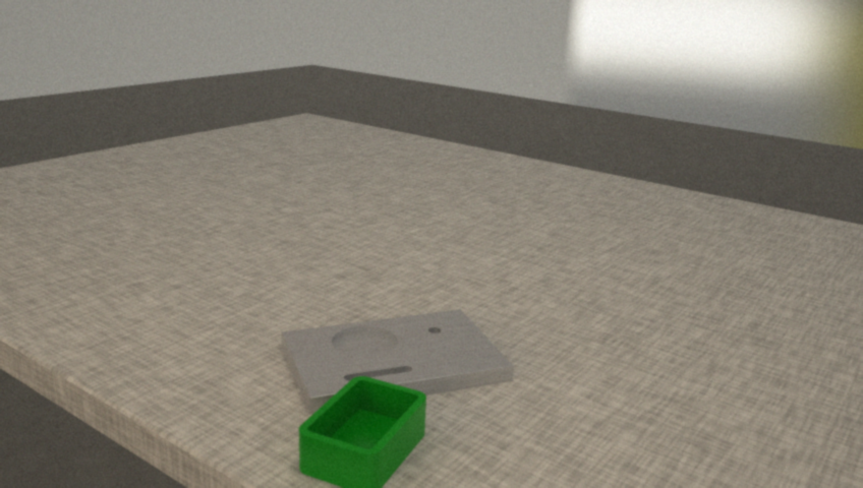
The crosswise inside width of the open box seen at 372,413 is 41 millimeters.
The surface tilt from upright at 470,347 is 90°.
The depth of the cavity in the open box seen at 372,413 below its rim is 21 millimeters.
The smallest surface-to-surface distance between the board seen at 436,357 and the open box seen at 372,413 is 6 millimeters.
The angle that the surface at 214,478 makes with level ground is 90°.
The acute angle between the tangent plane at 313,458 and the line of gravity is 0°.
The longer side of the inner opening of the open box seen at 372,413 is 62 millimeters.
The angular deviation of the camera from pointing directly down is 70°.
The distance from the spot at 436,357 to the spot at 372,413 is 73 millimeters.
